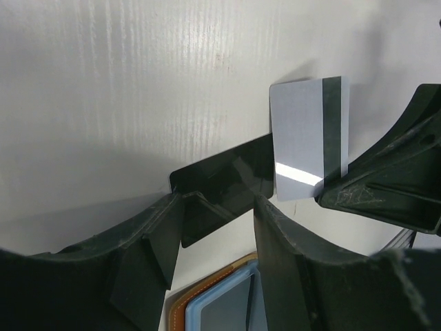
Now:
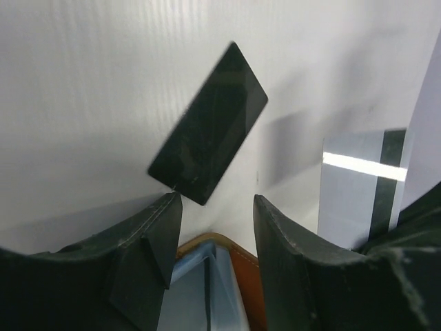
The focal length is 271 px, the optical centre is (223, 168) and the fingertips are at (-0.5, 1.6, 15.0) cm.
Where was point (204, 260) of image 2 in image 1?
[251, 276]
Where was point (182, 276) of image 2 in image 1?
[230, 290]
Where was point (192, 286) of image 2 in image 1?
[237, 300]
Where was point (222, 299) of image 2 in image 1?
[260, 312]
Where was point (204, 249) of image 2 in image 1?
[251, 266]
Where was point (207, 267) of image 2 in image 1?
[252, 283]
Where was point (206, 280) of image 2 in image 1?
[249, 295]
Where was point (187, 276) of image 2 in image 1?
[234, 290]
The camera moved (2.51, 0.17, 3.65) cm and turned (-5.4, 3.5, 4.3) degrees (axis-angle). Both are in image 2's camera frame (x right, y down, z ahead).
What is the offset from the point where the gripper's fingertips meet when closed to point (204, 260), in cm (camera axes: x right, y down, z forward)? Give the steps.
In image 1: (251, 276)
Lens distortion: small
Corrected for the turn = (251, 276) rotated by (5.4, -3.5, -4.3) degrees = (241, 245)
Shift in x = 241 - 204 = 37 px
Pixels from centre = 241 - 223 = 18 px
Depth = (focal length × move right - pixels from centre × move ahead) / shift = (271 × 2.51 - 18 × 3.65) / 37 = (680.21 - 65.7) / 37 = 614.51 / 37 = 16.6 cm
Right of the camera = (x - centre x) × depth / focal length = (204 - 223) × 16.6 / 271 = -1.2 cm
Down from the camera = (y - centre y) × depth / focal length = (260 - 168) × 16.6 / 271 = 5.6 cm
Offset = (right, down, depth) - fingertips = (-1.2, 5.6, 16.6) - (-0.5, 1.6, 15.0) = (-0.7, 4.0, 1.6) cm
Between the fingers? no
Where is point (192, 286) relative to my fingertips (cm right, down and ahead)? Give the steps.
In image 1: (237, 300)
Lens distortion: small
Corrected for the turn = (237, 300) rotated by (5.4, -3.5, -4.3) degrees = (229, 269)
Shift in x = 229 - 192 = 37 px
Pixels from centre = 229 - 223 = 6 px
Depth = (focal length × move right - pixels from centre × move ahead) / shift = (271 × 2.51 - 6 × 3.65) / 37 = (680.21 - 21.9) / 37 = 658.31 / 37 = 17.8 cm
Right of the camera = (x - centre x) × depth / focal length = (192 - 223) × 17.8 / 271 = -2.0 cm
Down from the camera = (y - centre y) × depth / focal length = (286 - 168) × 17.8 / 271 = 7.8 cm
Offset = (right, down, depth) - fingertips = (-2.0, 7.8, 17.8) - (-0.5, 1.6, 15.0) = (-1.5, 6.2, 2.8) cm
Between the fingers? no
